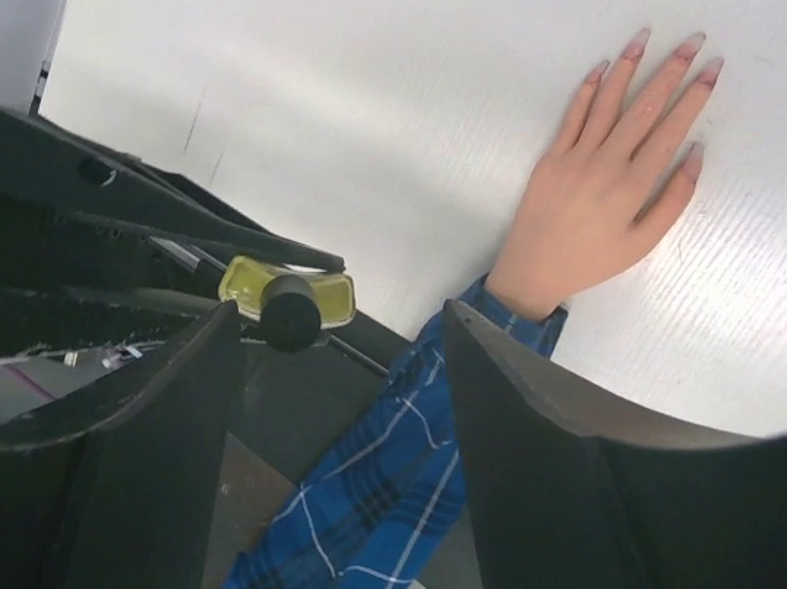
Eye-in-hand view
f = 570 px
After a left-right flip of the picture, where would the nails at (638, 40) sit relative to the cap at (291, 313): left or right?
Left.
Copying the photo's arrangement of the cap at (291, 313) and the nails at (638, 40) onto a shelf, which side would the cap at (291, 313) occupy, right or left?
Left.
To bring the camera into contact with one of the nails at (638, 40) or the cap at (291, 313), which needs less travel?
The cap.
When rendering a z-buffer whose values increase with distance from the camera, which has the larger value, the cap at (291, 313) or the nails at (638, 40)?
The nails.
